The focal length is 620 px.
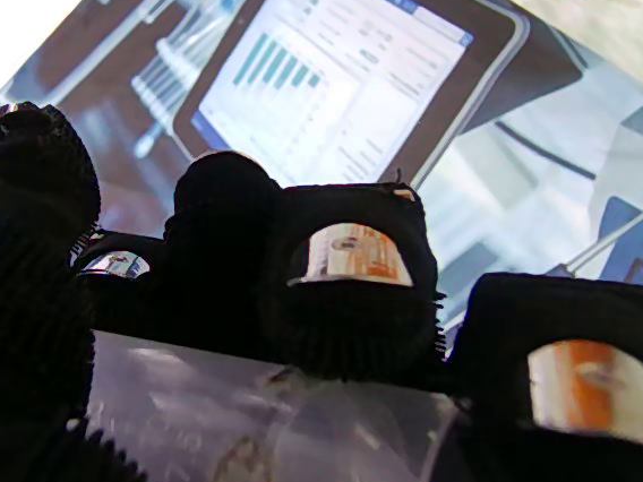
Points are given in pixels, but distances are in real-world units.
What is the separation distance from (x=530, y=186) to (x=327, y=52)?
0.317 metres

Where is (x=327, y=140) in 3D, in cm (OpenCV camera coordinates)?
(0.3, -12.2, 77.0)

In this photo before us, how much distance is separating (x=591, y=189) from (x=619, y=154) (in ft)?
0.134

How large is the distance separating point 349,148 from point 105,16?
0.563 metres

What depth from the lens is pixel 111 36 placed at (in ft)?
3.298

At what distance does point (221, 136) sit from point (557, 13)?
0.440 meters

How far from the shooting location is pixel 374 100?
0.767 meters

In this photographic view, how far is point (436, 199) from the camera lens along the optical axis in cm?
68.9

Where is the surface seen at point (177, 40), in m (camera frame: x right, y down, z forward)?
(-0.224, -0.311, 0.936)

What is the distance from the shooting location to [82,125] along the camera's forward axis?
3.109 ft

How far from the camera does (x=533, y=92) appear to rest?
2.281 ft

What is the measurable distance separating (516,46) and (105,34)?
655 mm

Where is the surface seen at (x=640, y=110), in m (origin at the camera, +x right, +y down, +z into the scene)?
(0.290, -0.122, 0.646)

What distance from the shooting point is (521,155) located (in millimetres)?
674

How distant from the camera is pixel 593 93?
0.670 meters

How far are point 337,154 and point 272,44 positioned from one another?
0.215m

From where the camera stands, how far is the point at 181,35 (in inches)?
36.83

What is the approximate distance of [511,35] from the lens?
73.0 centimetres
